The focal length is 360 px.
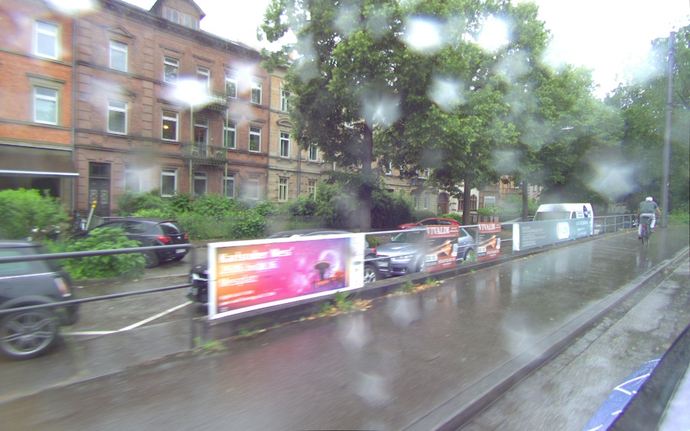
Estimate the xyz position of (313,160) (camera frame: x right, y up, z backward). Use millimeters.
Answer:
(-2359, 4308, -31471)

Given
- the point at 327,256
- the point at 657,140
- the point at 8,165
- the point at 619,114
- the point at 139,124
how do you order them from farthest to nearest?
the point at 657,140
the point at 619,114
the point at 139,124
the point at 8,165
the point at 327,256

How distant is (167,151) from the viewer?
23.5m

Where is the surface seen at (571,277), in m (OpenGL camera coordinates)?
(4.36, -1.20, -6.74)

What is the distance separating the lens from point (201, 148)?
2359 cm

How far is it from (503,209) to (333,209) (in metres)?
35.3

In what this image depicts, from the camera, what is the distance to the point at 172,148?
23716 millimetres

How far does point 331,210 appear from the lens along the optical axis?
23.8 m

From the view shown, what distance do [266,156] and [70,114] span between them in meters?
12.5

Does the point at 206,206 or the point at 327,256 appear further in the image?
the point at 206,206

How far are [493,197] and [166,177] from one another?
4595 cm

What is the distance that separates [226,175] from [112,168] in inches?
301

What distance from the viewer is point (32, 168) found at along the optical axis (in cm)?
1697

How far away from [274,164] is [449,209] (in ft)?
90.9

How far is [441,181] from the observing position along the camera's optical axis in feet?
94.0

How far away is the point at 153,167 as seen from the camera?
23.0 m

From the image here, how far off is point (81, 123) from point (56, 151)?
2.05m

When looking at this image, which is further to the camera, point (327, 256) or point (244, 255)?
point (327, 256)

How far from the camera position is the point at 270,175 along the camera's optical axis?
28784 mm

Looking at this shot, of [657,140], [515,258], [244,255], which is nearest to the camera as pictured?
[244,255]

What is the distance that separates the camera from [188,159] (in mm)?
23839

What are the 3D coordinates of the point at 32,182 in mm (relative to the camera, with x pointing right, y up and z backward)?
(-16908, 1524, -19622)

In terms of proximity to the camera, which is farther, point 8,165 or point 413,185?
point 413,185
